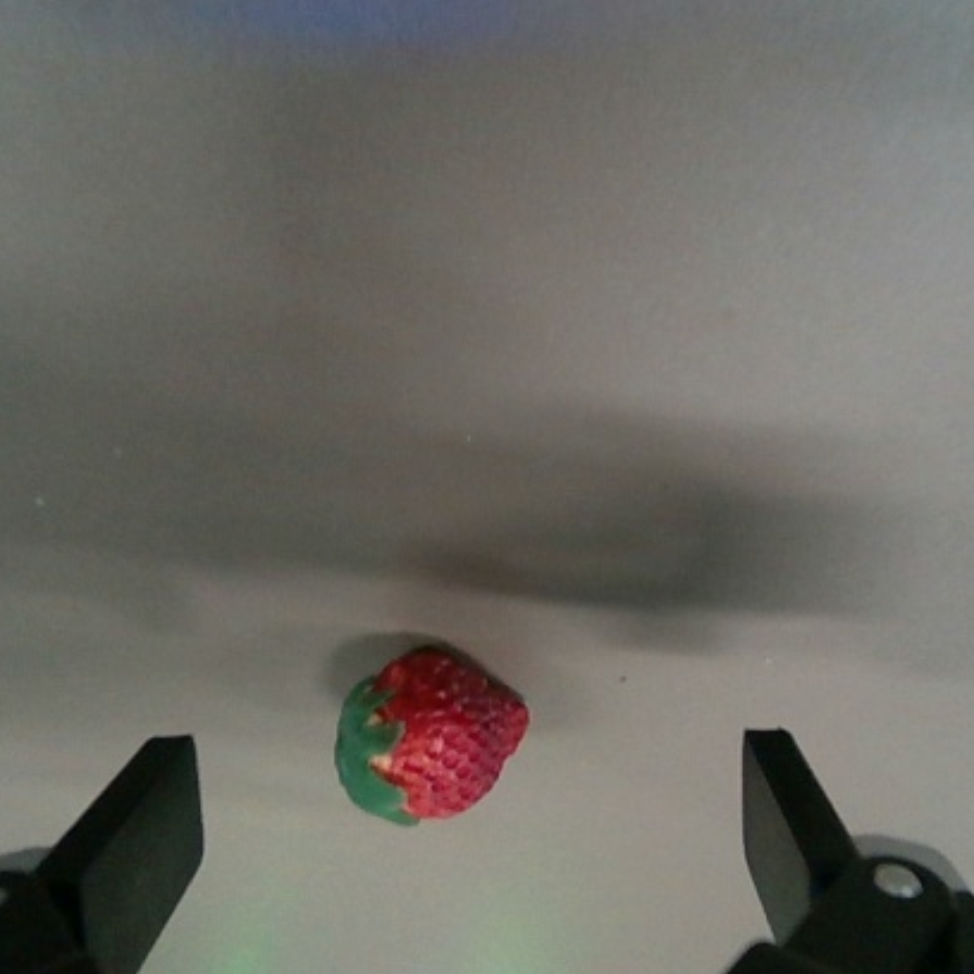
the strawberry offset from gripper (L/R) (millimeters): left by 9
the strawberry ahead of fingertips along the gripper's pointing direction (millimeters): 13
